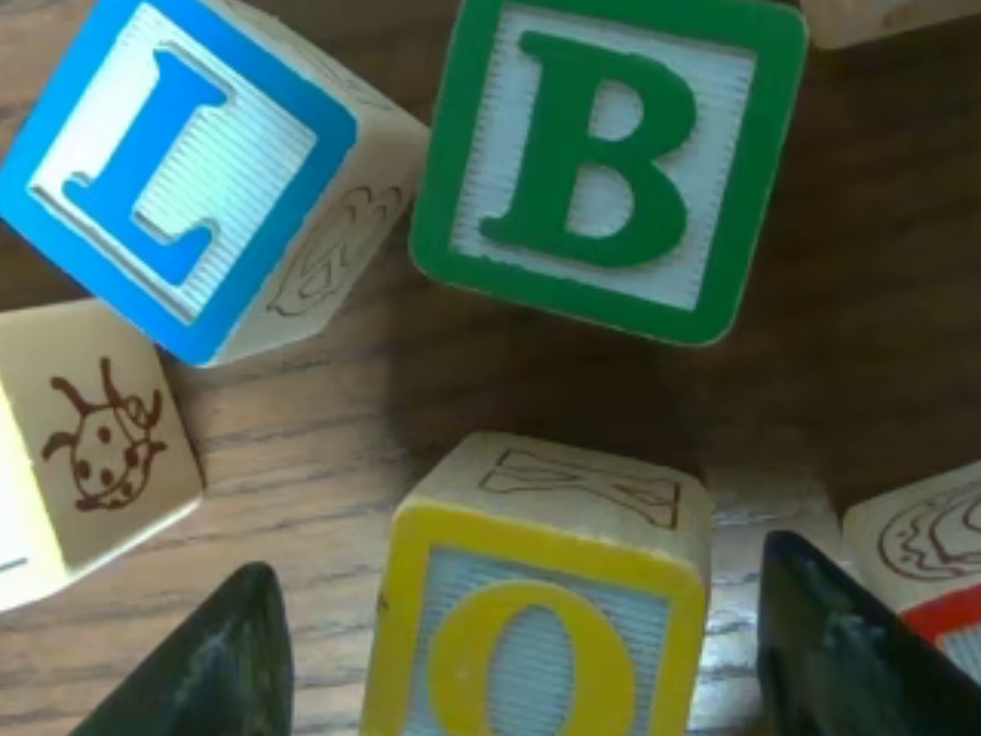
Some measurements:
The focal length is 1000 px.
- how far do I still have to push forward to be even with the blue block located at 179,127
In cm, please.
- ~2.1 cm
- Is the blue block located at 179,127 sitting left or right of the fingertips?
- left
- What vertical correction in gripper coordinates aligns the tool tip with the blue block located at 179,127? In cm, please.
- up: 4.4 cm
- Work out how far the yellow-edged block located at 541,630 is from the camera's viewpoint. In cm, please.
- ~9.1 cm
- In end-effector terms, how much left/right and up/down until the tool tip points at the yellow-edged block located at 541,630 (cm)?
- right: 0.5 cm / up: 0.4 cm
